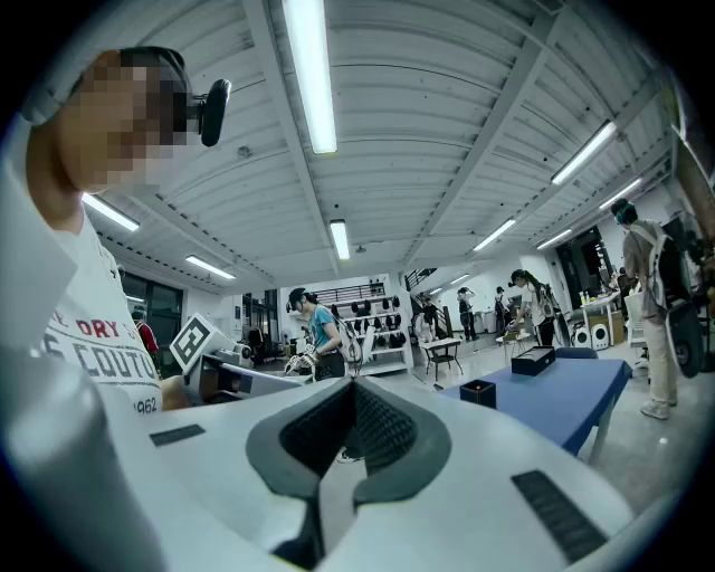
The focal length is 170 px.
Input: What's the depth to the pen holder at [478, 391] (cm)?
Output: 38.5
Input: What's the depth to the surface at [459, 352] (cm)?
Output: 384.6
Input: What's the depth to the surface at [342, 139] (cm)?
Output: 126.9
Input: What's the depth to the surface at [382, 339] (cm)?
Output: 366.2
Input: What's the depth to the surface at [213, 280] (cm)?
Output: 330.4
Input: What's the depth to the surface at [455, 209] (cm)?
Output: 248.9
